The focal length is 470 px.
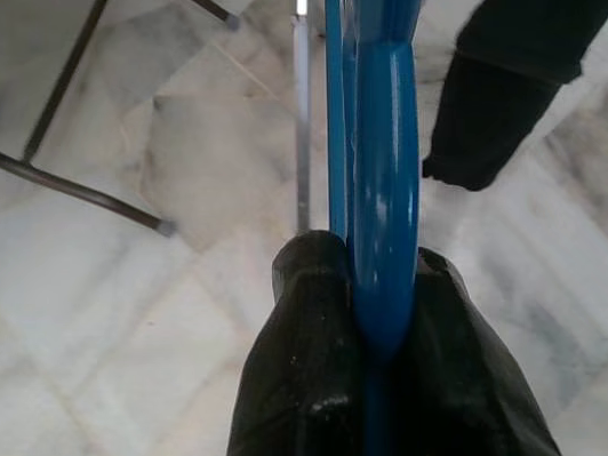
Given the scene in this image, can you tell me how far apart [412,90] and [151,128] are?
860mm

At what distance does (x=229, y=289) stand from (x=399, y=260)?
70.5 cm

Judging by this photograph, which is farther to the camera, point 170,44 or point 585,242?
point 170,44

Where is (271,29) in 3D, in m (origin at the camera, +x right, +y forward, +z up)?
(-0.065, 0.919, 0.401)

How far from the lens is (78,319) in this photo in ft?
2.47

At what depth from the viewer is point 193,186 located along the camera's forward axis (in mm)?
815

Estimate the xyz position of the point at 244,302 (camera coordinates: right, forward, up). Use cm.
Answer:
(-9.4, 74.1, -11.7)

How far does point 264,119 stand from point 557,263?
21.95 inches

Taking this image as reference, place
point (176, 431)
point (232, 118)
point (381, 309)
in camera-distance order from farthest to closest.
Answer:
point (232, 118) → point (176, 431) → point (381, 309)

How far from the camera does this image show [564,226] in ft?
2.46

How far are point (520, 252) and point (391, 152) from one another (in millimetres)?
756

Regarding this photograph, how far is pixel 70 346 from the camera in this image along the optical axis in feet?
2.42

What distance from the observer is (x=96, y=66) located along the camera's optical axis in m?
0.91

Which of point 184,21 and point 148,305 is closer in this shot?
point 148,305

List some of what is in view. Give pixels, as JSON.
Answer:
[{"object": "blue hanger", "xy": [372, 198]}]

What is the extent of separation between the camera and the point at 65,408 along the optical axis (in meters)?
0.70

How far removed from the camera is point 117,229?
2.628 feet

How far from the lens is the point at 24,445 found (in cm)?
69.0
